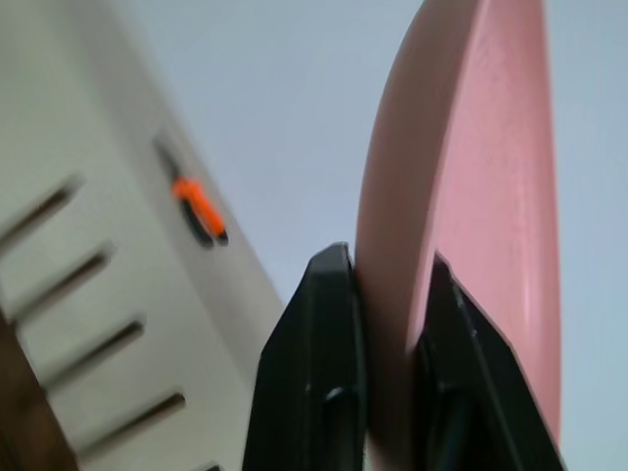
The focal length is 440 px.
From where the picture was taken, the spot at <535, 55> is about 17.6 centimetres away.
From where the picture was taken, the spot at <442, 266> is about 7.4 centimetres away.
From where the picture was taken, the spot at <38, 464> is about 22.4 centimetres away.
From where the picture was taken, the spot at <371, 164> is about 7.6 centimetres away.
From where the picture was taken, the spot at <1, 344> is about 23.6 centimetres away.
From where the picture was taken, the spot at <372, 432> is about 6.8 centimetres away.
